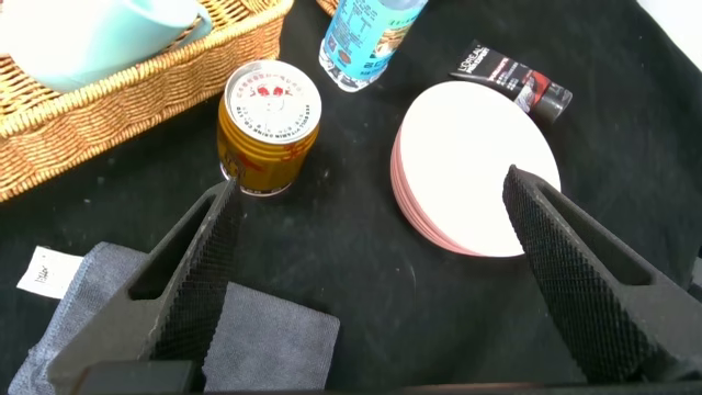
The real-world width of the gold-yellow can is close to 62 millimeters.
